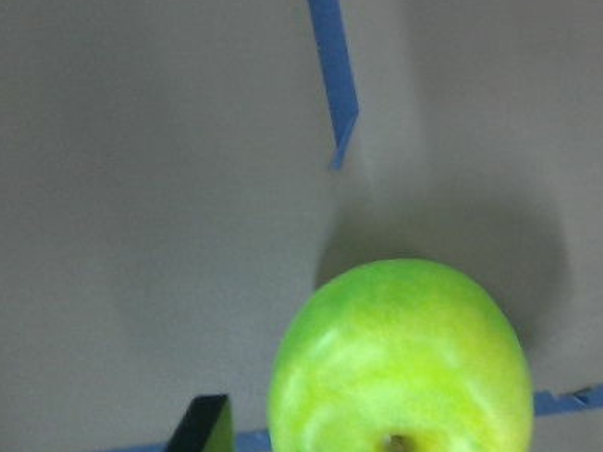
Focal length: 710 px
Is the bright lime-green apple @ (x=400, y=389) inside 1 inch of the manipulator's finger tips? No
